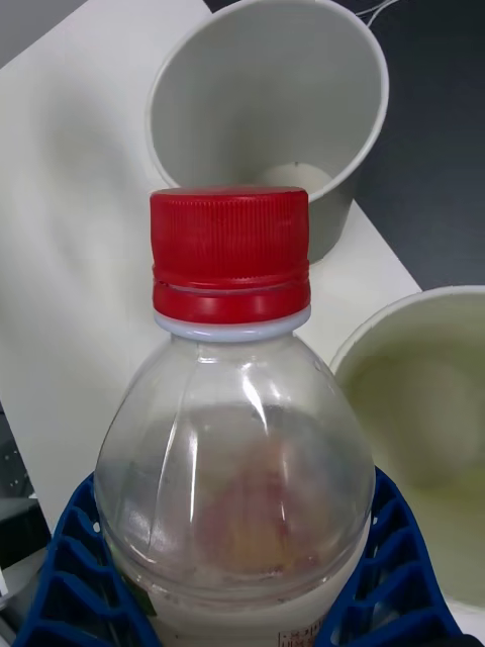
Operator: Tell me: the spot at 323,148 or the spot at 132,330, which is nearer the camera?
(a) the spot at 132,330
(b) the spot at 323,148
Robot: b
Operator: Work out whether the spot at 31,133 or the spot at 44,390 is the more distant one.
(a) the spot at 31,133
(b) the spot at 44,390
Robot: a
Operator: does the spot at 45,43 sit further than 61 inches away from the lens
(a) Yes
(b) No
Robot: b
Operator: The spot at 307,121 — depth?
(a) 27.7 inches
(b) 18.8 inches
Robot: b
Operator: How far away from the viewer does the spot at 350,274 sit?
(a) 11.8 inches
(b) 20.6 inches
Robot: b
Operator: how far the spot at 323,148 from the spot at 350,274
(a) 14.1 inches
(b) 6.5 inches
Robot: b
